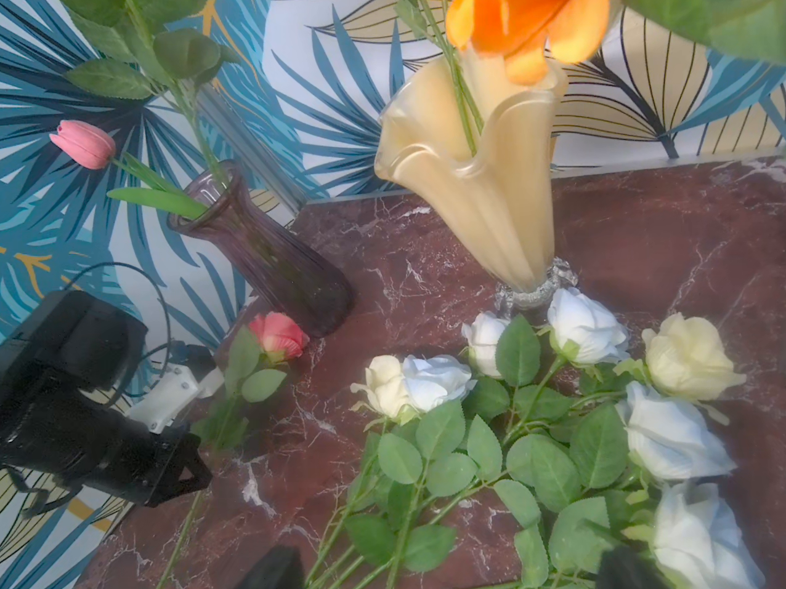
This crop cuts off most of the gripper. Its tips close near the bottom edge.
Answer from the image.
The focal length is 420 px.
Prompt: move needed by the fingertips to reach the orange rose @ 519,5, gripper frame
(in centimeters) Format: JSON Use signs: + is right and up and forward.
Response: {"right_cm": 1.6, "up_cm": 10.8, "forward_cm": 5.6}

